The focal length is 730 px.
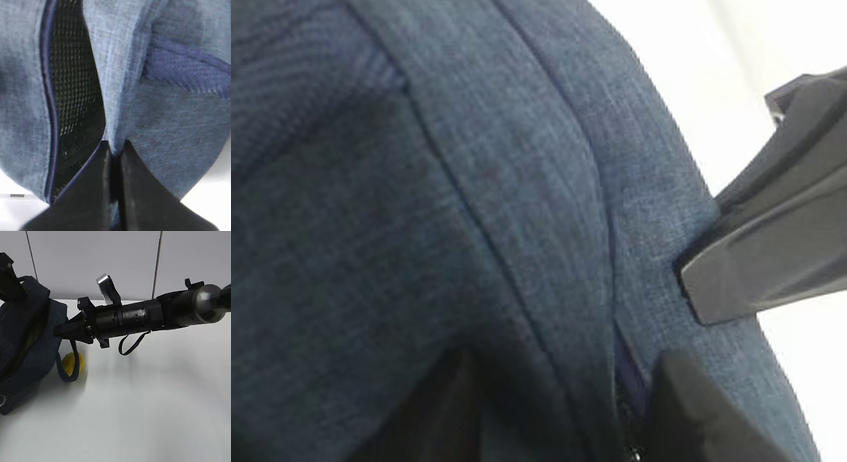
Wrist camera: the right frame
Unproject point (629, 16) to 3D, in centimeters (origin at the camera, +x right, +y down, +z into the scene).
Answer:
(4.5, -10.5, 35.3)

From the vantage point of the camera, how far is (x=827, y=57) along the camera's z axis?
1.266ft

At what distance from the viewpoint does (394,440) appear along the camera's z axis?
0.089 metres

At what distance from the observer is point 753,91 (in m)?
0.375

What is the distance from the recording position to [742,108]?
1.222ft

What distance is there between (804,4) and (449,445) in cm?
36.0

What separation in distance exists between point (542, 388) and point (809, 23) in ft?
1.098

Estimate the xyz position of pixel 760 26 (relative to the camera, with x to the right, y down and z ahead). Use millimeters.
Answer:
(115, -106, 375)

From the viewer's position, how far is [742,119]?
37.2cm

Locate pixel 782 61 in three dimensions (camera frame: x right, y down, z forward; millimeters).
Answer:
(127, -89, 378)

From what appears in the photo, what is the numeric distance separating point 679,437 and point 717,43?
309 millimetres

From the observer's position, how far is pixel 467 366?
0.109m

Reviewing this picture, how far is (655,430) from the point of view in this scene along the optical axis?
4.28 inches

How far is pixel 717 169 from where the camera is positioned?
0.366 metres

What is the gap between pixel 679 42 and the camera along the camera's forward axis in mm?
361
